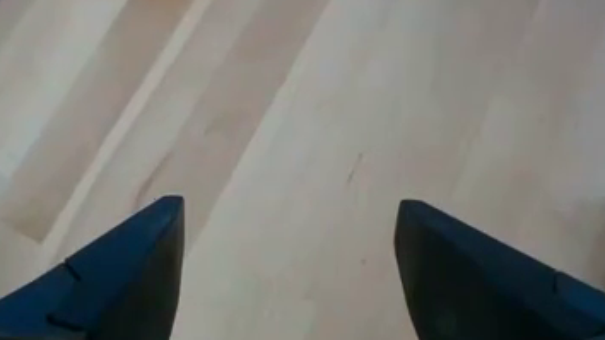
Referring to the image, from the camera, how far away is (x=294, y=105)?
1.330 feet

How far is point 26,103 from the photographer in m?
0.40

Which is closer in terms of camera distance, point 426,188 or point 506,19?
point 426,188

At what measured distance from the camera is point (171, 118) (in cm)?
40.0

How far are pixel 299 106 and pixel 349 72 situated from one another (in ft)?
0.15

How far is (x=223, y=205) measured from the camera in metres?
0.39

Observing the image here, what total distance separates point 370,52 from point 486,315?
1.168 feet

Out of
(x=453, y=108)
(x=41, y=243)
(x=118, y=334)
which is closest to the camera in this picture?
(x=118, y=334)

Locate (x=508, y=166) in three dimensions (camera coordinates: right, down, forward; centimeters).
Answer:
(14.1, -0.3, 40.2)

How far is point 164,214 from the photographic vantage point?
9.3 cm

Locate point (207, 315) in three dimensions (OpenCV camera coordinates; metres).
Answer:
(-0.065, 0.097, 0.373)

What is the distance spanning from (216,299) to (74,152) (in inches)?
5.84

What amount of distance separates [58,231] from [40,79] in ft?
0.39

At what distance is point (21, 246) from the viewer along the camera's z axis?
1.232ft

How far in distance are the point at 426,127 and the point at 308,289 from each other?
0.465 ft

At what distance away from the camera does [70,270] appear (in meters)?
0.07

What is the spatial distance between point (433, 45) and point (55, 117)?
288 mm

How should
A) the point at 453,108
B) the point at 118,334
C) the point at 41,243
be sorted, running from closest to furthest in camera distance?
the point at 118,334, the point at 41,243, the point at 453,108

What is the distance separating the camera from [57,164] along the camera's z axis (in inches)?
15.31

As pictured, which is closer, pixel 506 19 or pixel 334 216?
pixel 334 216

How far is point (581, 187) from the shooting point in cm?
40.1

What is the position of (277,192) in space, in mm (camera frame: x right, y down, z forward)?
(-19, 15, 392)

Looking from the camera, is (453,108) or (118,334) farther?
(453,108)
